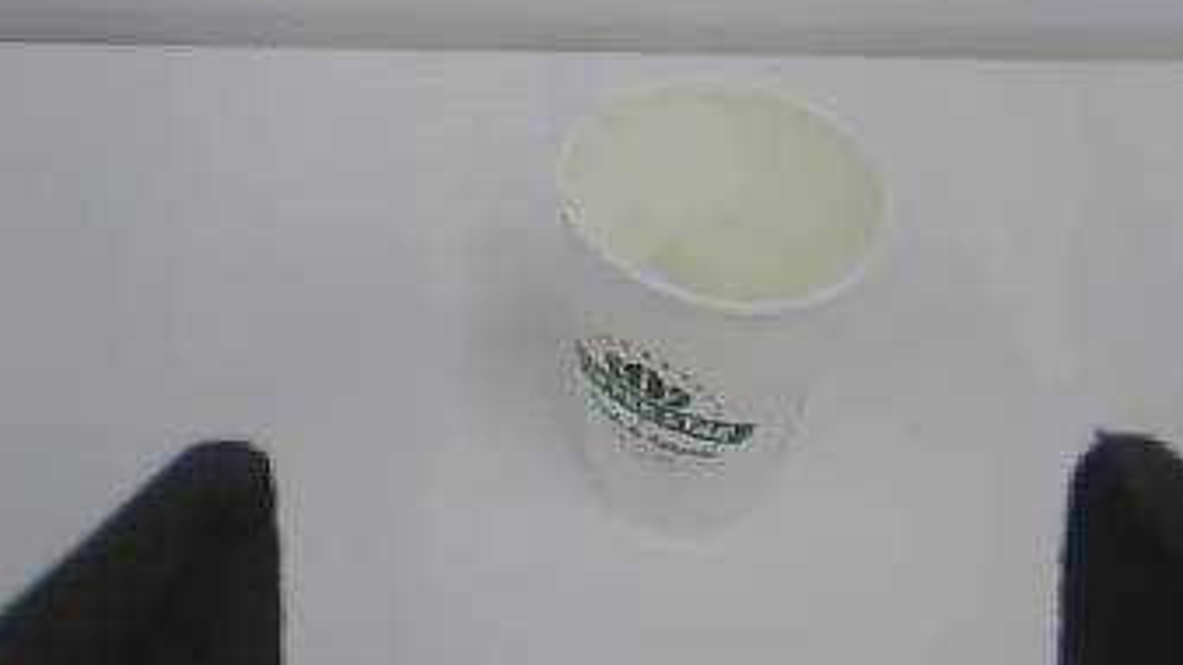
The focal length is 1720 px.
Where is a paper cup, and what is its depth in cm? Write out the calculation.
Position in the image: (722, 204)
Edges: (722, 85), (722, 526)
Span in the image = 526 - 85 = 441 px
Actual span: about 12.9 cm
Distance from the camera = focal length * actual span / span in the image = 1720 * 12.9 / 441 = 50.3 cm
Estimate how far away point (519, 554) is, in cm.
49.6
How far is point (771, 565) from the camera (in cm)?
50.2
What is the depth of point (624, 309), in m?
0.436
